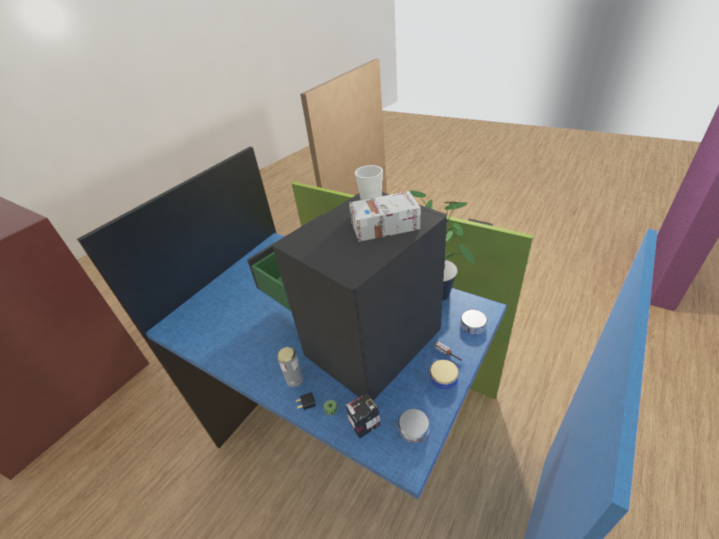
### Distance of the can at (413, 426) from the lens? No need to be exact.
1.0 metres

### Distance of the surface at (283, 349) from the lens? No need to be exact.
1.1 metres

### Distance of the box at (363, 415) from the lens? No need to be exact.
1.0 metres

